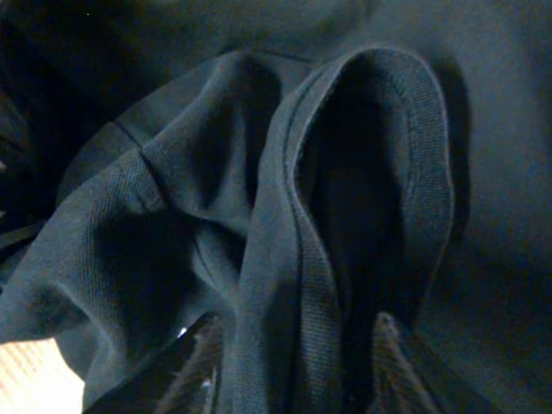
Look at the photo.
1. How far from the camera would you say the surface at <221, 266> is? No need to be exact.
144 mm
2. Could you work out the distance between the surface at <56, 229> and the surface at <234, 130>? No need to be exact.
67 mm
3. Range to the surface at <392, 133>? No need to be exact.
139 mm
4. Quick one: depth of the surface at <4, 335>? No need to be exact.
132 mm
